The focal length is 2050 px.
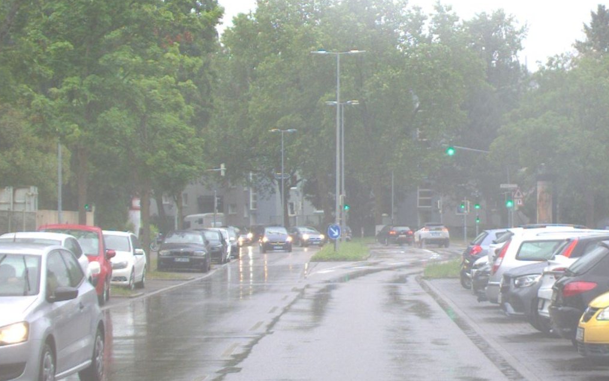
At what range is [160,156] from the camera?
60.2 m

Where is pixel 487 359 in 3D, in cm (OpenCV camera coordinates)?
(212, 194, 2370)

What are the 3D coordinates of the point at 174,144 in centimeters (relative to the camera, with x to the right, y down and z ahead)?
(-382, -136, 6087)

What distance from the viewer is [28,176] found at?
77863 millimetres

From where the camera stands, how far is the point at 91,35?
1895 inches

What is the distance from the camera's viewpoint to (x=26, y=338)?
1754cm

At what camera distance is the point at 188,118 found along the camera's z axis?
59.7 metres

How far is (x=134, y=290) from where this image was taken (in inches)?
1787

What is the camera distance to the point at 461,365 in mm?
22729

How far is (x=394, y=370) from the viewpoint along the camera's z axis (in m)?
21.6

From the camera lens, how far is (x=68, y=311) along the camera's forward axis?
59.5 ft

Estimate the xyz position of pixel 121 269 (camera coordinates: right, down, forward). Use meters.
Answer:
(-3.66, 1.58, 41.06)
